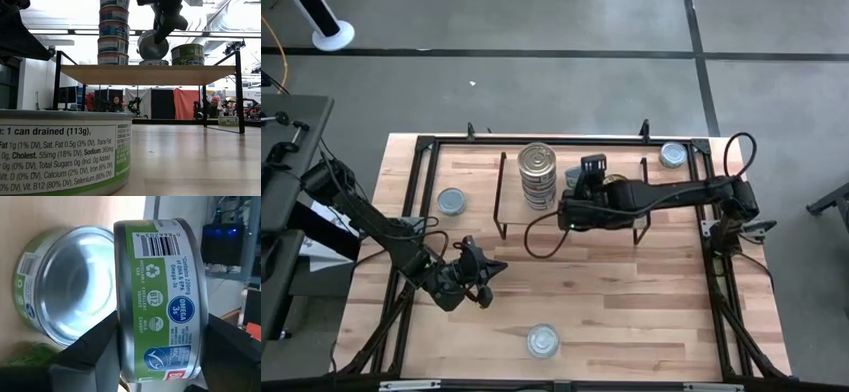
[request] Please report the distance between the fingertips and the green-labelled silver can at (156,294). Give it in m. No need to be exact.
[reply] approx. 0.03 m
